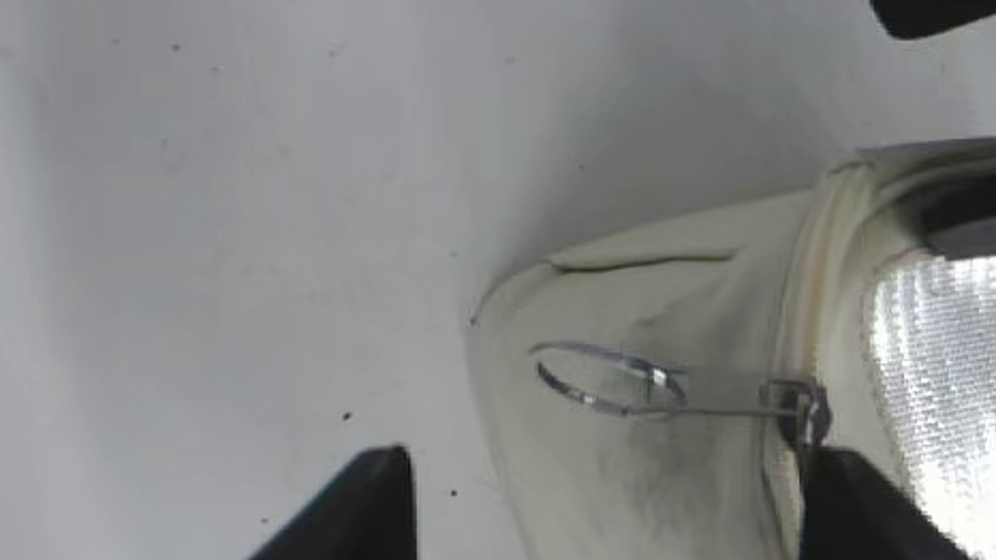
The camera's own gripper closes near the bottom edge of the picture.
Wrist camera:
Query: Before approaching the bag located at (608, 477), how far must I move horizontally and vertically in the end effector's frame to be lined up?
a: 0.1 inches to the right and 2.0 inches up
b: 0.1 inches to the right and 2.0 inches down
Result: b
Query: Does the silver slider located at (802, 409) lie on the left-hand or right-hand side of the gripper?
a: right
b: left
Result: a
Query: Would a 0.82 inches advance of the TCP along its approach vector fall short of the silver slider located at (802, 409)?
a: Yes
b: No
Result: a
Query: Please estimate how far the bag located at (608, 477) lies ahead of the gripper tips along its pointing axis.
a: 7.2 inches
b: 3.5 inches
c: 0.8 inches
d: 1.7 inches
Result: b
